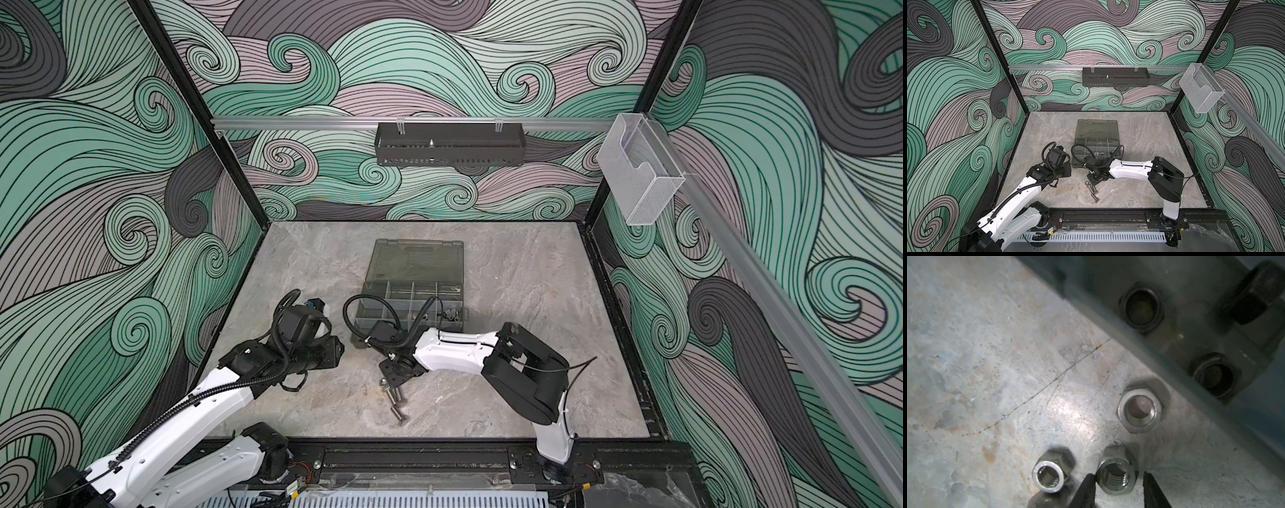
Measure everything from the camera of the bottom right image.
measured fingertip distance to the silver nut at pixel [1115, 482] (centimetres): 0.4
